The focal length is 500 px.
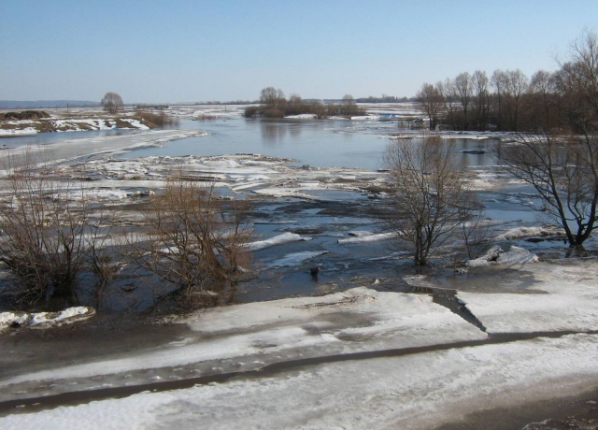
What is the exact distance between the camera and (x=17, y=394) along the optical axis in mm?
7266

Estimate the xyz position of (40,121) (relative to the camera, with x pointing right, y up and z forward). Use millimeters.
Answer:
(-36530, 13278, 70500)

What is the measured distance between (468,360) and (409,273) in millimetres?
5190

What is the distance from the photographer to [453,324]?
30.9ft

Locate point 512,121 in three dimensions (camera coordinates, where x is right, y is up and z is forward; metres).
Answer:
(24.26, 10.56, 56.66)

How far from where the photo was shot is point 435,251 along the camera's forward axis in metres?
15.1

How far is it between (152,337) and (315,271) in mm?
5015

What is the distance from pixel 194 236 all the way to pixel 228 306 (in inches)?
82.1

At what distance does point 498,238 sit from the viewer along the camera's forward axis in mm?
16484

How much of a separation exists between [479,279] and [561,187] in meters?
13.3

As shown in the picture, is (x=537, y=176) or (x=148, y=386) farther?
(x=537, y=176)

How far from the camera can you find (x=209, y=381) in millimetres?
7570

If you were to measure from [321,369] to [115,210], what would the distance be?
43.1 feet

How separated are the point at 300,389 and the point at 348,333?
2138 millimetres

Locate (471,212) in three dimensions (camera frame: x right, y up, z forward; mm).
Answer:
(6818, 92, 19719)

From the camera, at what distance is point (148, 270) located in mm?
12281

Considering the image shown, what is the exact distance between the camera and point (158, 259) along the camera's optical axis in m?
11.2

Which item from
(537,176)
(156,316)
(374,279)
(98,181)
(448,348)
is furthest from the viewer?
(98,181)

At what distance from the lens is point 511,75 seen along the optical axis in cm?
6506

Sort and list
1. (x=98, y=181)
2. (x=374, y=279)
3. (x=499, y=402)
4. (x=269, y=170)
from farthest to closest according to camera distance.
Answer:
1. (x=269, y=170)
2. (x=98, y=181)
3. (x=374, y=279)
4. (x=499, y=402)

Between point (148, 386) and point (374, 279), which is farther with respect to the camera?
point (374, 279)

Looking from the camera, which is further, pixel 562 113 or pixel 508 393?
pixel 562 113

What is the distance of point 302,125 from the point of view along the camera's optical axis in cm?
7138
